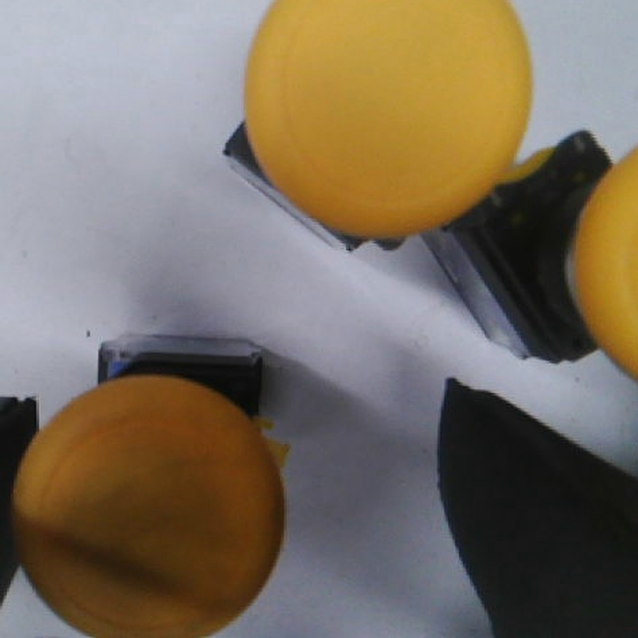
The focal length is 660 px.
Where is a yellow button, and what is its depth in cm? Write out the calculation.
Pixel: (388, 98)
Endpoints: (246, 115), (528, 115)
Span in pixels = 528 - 246 = 282 px
Actual span ≈ 3.7 cm
Depth = focal length · actual span / span in pixels = 660 · 3.7 / 282 = 8.7 cm
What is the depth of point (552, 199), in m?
0.122
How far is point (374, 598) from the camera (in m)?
0.169
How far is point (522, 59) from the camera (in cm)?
8.7
